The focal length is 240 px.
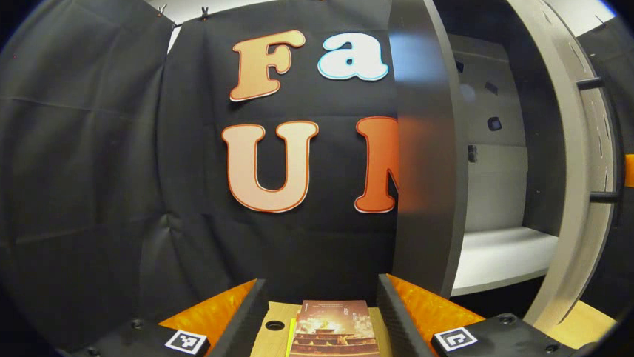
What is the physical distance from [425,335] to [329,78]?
79.7 cm

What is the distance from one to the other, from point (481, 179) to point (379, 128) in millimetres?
330

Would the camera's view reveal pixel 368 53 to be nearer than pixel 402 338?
No

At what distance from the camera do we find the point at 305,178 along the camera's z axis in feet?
2.352

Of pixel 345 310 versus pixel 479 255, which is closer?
pixel 479 255

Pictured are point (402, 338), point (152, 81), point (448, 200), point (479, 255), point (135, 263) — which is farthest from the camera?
point (152, 81)

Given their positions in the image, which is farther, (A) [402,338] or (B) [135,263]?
(B) [135,263]

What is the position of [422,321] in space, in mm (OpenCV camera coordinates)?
(47, 75, 81)

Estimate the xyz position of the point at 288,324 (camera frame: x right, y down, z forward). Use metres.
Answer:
(-0.088, 0.498, 0.579)

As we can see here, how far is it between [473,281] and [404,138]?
0.377m

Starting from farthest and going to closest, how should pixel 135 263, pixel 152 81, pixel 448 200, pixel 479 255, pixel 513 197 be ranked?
pixel 152 81
pixel 135 263
pixel 513 197
pixel 479 255
pixel 448 200

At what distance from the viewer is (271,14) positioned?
794 mm

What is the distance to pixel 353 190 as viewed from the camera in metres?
0.686

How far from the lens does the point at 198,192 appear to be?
0.792m

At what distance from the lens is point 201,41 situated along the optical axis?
798mm

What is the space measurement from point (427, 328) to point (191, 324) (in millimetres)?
105

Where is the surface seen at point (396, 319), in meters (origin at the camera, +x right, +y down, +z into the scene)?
(0.039, 0.079, 0.092)

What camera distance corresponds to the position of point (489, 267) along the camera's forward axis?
25.4 centimetres

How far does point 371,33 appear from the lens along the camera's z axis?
73.0cm

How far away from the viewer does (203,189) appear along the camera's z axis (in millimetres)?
799

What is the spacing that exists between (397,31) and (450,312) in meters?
0.593

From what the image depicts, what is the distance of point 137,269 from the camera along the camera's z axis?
55.8 centimetres

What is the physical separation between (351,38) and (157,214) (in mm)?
1020
